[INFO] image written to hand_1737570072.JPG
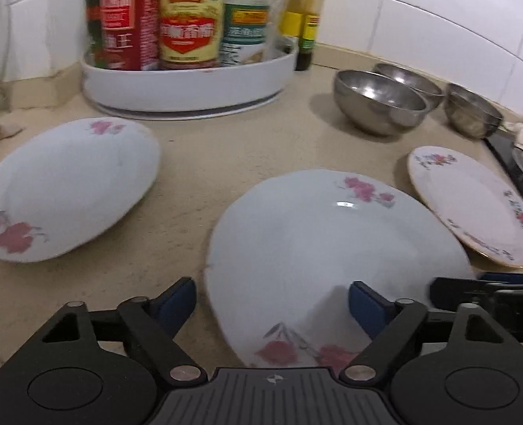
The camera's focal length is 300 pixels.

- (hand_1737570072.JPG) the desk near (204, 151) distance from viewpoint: 0.262 m
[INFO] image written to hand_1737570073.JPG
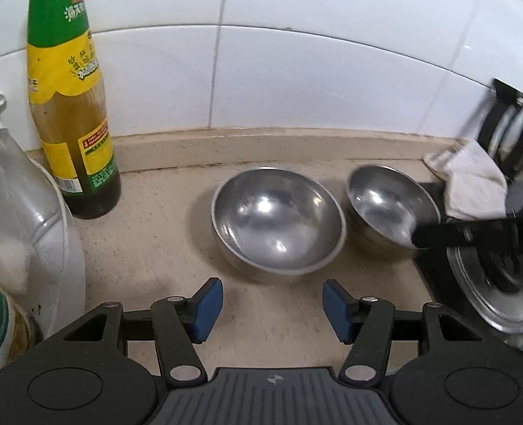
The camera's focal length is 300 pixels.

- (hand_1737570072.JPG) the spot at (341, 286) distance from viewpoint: 0.168 m
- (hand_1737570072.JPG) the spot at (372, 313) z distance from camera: 0.115 m
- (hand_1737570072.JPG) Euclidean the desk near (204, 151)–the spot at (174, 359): 0.219 m
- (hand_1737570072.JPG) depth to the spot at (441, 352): 0.059 m
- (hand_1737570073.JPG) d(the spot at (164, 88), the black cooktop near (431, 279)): 0.358 m
